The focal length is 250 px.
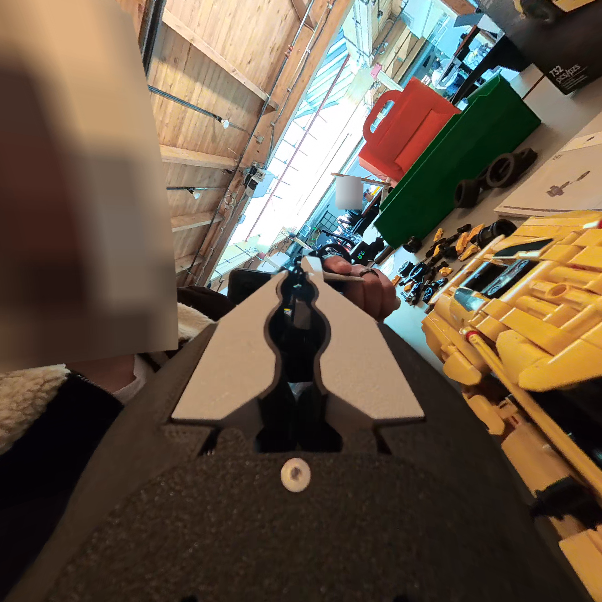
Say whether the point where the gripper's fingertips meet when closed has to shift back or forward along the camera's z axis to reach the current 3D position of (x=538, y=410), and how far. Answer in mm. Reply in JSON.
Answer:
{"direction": "back", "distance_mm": 72}

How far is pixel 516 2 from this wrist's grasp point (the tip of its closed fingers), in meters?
0.489

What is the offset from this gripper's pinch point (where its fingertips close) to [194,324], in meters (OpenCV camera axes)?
(-0.144, 0.048, 0.192)

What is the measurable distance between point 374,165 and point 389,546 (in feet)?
3.717

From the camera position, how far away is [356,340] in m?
0.088

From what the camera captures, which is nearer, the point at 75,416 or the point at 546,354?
the point at 546,354

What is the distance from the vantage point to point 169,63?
2.805 meters

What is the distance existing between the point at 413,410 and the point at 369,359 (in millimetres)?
19

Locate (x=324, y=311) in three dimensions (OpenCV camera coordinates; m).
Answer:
(0.009, 0.004, 0.102)

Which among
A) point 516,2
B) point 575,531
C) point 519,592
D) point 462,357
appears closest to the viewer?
point 519,592

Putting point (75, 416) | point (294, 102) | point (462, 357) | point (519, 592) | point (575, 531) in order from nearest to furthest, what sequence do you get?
point (519, 592) < point (575, 531) < point (462, 357) < point (75, 416) < point (294, 102)

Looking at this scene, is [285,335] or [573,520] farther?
[285,335]

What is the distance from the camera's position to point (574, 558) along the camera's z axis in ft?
0.220

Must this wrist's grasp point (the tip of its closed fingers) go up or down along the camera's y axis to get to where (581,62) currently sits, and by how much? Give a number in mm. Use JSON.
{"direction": "up", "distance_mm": 291}

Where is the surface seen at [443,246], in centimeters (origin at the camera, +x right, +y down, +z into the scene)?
(22.0, -8.3, 39.0)

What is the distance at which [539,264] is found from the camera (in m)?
0.113

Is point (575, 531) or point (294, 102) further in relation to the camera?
point (294, 102)

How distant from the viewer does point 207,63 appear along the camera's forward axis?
3201 mm

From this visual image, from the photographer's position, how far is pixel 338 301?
10.8cm

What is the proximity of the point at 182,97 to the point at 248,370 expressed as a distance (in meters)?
4.346

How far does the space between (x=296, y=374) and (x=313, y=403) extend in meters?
0.072

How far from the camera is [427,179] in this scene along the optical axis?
0.465 m

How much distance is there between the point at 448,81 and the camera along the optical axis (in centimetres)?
348.4

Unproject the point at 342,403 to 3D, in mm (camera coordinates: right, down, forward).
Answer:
(11, 27, 67)

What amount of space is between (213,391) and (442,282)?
1.054ft

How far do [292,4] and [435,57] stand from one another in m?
2.572

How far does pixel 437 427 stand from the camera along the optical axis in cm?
6.2
